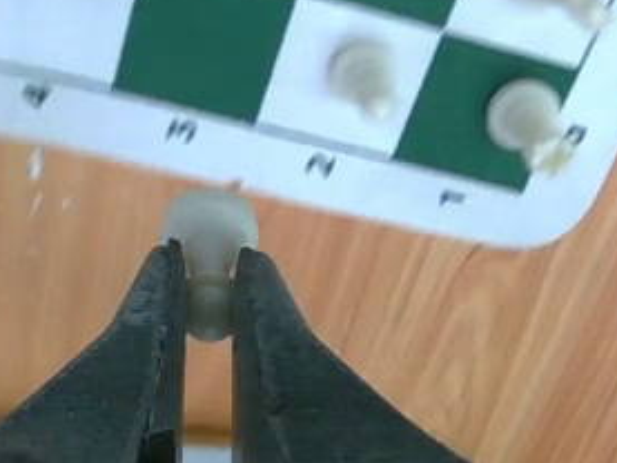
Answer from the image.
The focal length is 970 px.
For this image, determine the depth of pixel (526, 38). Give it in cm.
approximately 23.8 cm
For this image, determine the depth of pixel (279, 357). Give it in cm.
approximately 10.0 cm
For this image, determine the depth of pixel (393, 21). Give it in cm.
approximately 23.1 cm
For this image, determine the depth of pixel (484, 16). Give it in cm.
approximately 23.4 cm
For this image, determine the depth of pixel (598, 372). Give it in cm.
approximately 30.4 cm
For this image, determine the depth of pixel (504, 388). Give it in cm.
approximately 30.3 cm
